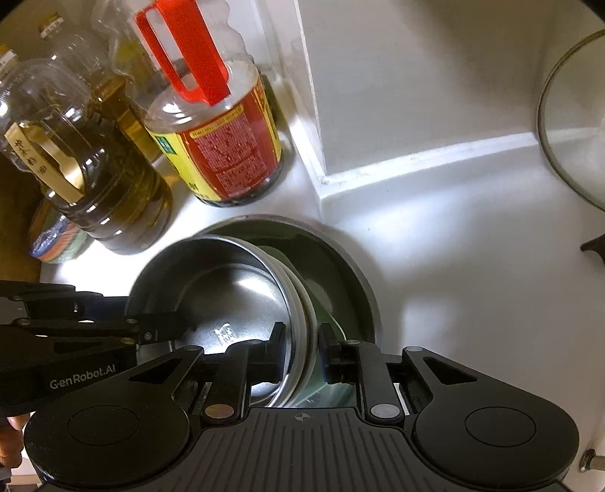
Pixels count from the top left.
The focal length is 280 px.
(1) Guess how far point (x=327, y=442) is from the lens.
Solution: From the viewpoint of this photo, point (x=327, y=442) is 4.8 centimetres away.
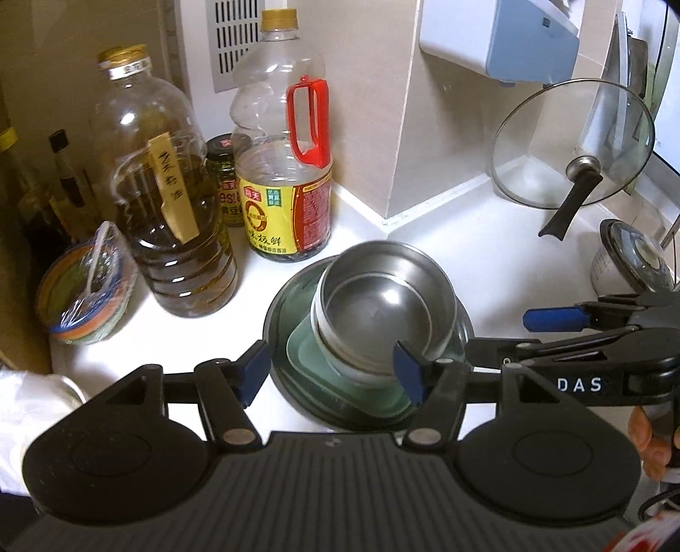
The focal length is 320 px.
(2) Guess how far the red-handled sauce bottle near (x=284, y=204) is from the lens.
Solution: From the viewpoint of this photo, the red-handled sauce bottle near (x=284, y=204) is 32.3 centimetres away.
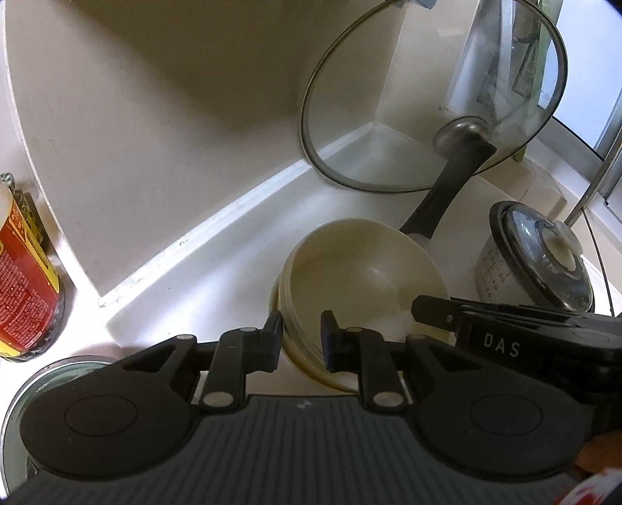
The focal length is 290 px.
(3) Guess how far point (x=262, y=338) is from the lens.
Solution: From the viewpoint of this photo, point (x=262, y=338) is 10.3 centimetres away.
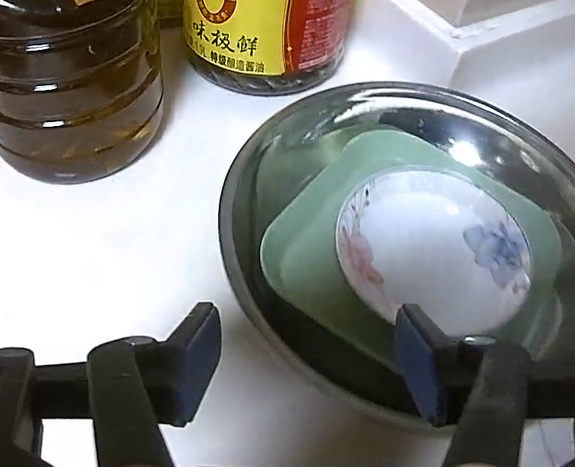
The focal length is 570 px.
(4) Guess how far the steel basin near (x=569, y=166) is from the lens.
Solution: From the viewpoint of this photo, the steel basin near (x=569, y=166) is 30.0 centimetres away.
